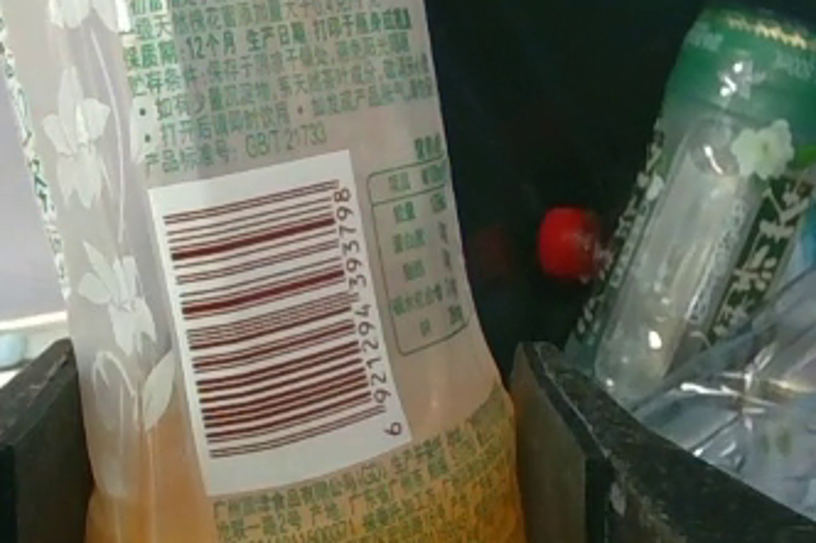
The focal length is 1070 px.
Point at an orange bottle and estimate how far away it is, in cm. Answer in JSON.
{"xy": [254, 126], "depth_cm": 11.1}
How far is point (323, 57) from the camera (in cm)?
11.5
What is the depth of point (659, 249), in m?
0.38
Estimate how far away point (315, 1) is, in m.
0.12
